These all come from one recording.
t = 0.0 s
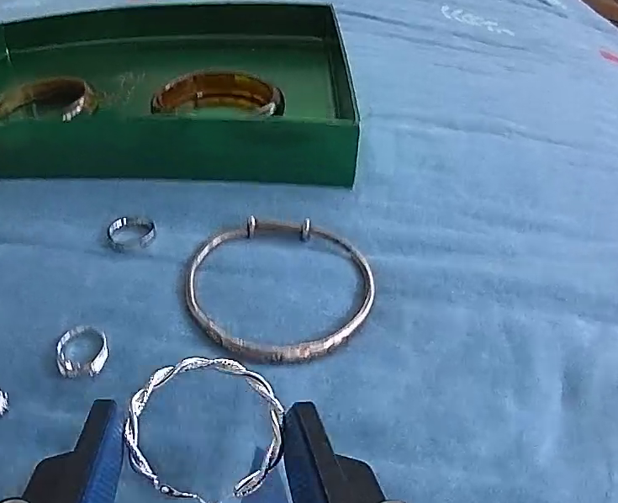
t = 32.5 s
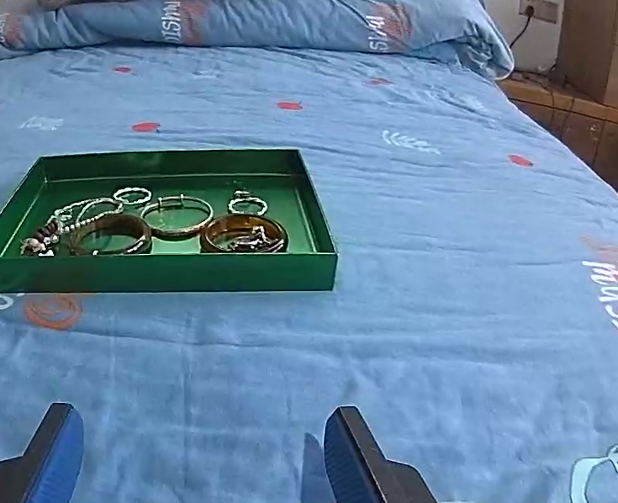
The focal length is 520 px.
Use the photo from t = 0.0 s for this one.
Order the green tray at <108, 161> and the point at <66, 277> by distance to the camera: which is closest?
Of the two, the green tray at <108, 161> and the point at <66, 277>, the one nearest the camera is the point at <66, 277>.
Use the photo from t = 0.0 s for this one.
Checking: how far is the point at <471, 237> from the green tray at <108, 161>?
Straight-line distance, the point at <471, 237> to the green tray at <108, 161>: 175 mm.
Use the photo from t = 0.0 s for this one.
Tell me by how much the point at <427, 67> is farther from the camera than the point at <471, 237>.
The extra depth of the point at <427, 67> over the point at <471, 237> is 161 mm.
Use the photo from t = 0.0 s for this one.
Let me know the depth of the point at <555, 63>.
The estimated depth of the point at <555, 63> from the camera is 454 mm.
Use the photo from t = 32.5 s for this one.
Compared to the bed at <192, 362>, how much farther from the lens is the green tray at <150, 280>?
Measured from the camera, the green tray at <150, 280> sits behind the bed at <192, 362> by 52 mm.
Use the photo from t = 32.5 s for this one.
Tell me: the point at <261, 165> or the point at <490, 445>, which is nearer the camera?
In the comparison between the point at <261, 165> and the point at <490, 445>, the closer to the camera is the point at <490, 445>.
